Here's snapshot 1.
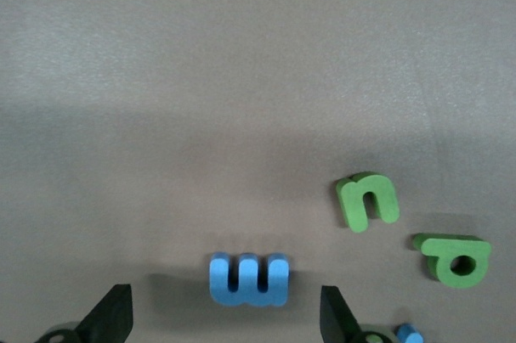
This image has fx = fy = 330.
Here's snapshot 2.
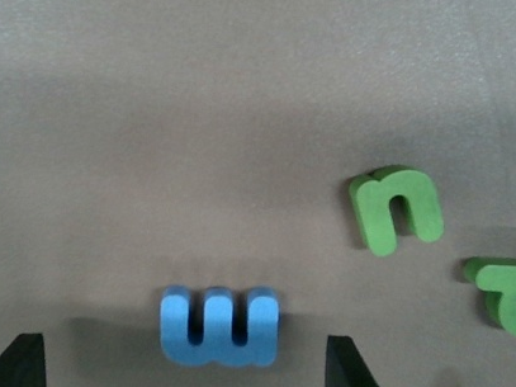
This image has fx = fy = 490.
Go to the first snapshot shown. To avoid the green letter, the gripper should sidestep left.
